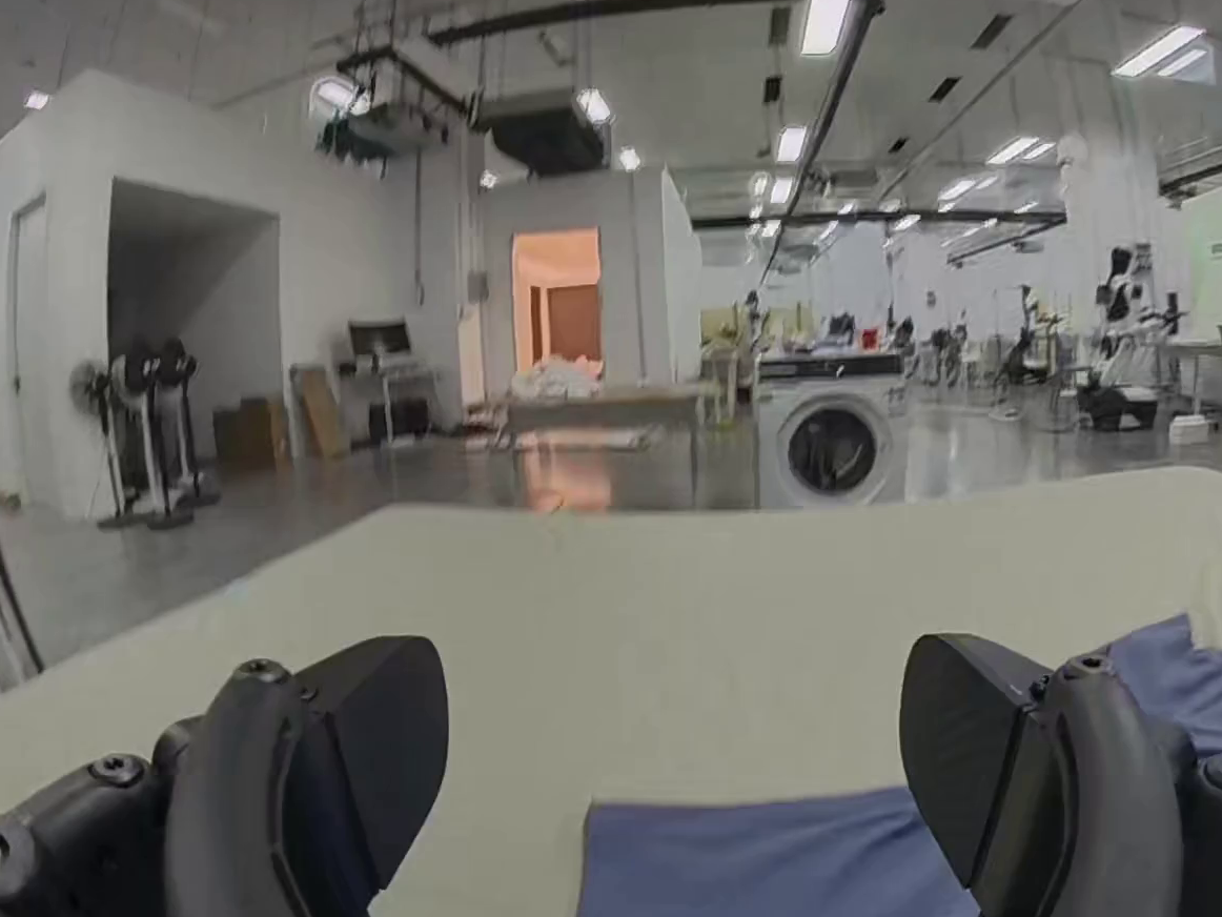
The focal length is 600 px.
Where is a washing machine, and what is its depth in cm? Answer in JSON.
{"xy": [827, 413], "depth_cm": 233.3}
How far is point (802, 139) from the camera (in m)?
7.784
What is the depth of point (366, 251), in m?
6.163
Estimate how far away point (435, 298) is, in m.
6.784
